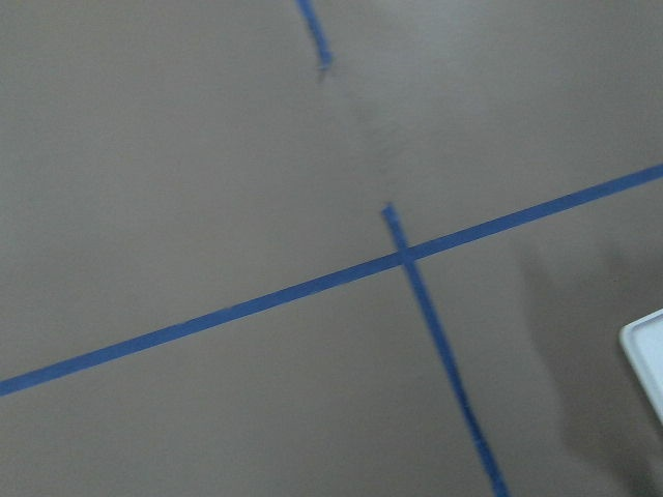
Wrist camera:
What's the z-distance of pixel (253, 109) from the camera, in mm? about 368 mm
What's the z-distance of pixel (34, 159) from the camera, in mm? about 358 mm
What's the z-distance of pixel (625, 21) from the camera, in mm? about 386 mm
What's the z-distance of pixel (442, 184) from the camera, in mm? about 361 mm
